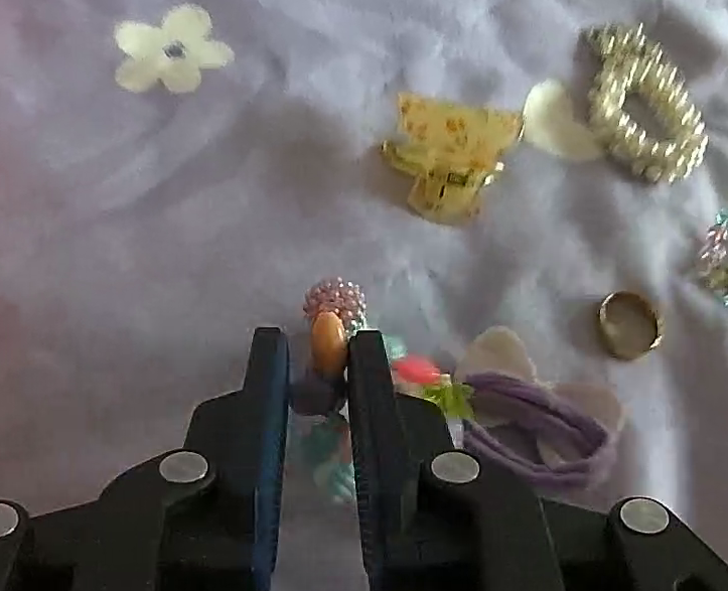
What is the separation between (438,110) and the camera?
0.606 ft

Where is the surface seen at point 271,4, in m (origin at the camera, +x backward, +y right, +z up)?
(-0.213, -0.034, 0.108)

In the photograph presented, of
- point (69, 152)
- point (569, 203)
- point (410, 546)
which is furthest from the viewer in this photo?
point (569, 203)

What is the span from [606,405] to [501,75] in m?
0.132

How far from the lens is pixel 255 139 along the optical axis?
0.190 m

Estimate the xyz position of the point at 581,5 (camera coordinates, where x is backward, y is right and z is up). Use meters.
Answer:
(-0.255, 0.105, 0.131)

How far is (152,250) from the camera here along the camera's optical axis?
168mm

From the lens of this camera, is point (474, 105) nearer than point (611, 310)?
No

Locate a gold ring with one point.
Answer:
(628, 325)

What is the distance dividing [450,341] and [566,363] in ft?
0.120

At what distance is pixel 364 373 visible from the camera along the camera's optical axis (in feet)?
0.350

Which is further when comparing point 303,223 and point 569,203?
point 569,203

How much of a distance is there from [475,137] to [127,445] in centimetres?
13.3

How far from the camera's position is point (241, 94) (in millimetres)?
196

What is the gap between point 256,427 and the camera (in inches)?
3.65

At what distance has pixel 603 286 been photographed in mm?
194

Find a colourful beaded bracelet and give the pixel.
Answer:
[334, 315]

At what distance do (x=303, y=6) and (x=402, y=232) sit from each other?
9.9 cm

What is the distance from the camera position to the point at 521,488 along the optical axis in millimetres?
82

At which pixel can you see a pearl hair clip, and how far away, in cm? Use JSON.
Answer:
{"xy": [646, 104], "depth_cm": 23.7}
